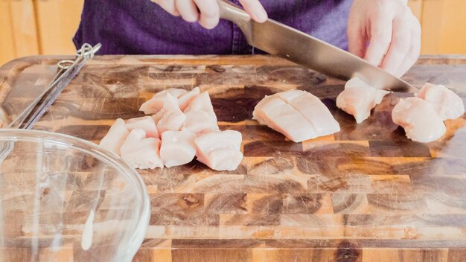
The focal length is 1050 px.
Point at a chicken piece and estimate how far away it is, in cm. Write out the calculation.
Pixel: (283, 119)
Endpoints: (257, 104), (315, 137)
Size in pixels = √((315 − 257)² + (137 − 104)²) = 67 px
True size ≈ 7.0 cm
Distance = focal length × true size ÷ size in pixels = 1050 × 7.0 ÷ 67 = 109.7 cm
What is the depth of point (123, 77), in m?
1.196
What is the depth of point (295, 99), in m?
1.130
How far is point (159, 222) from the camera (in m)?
0.976
